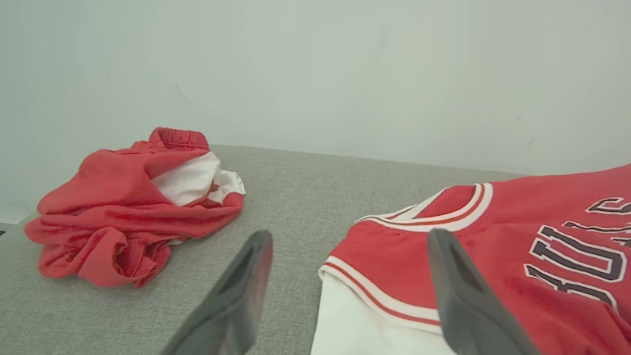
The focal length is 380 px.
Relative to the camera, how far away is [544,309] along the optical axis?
0.214m

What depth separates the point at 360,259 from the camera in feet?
0.812

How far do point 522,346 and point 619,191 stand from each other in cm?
34.0

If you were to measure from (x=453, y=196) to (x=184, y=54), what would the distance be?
51.2cm

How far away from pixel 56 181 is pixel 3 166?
111 millimetres

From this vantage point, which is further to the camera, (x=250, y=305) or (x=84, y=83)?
(x=84, y=83)

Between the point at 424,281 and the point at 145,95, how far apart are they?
0.610m

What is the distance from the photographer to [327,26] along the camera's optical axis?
0.613 meters

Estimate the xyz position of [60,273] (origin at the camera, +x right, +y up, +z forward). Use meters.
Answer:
(-0.177, -0.067, 0.268)

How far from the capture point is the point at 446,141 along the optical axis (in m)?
0.647

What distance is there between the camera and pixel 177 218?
0.296 m

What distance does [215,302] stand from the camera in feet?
0.273

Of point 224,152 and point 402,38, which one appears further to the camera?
point 402,38

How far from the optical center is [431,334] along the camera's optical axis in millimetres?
220

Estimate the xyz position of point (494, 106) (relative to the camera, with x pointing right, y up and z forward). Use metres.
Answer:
(0.293, 0.115, 0.616)

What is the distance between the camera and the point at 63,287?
0.274 meters

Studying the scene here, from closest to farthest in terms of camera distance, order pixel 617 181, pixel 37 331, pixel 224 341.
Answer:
pixel 224 341 → pixel 37 331 → pixel 617 181

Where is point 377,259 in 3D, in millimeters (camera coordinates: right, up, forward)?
(43, -56, 253)

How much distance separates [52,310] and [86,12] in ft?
1.854

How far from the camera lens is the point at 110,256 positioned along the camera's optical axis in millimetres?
239

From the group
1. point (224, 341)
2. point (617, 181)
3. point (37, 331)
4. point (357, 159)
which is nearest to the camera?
point (224, 341)

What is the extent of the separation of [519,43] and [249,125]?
1.479 feet

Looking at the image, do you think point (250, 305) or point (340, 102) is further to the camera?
point (340, 102)
